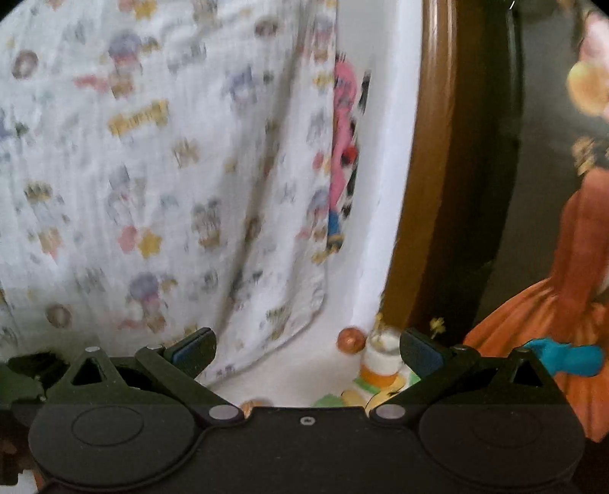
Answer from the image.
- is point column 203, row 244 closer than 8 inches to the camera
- No
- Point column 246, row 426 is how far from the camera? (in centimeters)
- 5.1 centimeters
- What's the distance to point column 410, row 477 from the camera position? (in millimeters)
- 35 millimeters
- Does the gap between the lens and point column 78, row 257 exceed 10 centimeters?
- Yes
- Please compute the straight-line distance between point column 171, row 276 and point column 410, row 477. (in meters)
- 0.344 meters
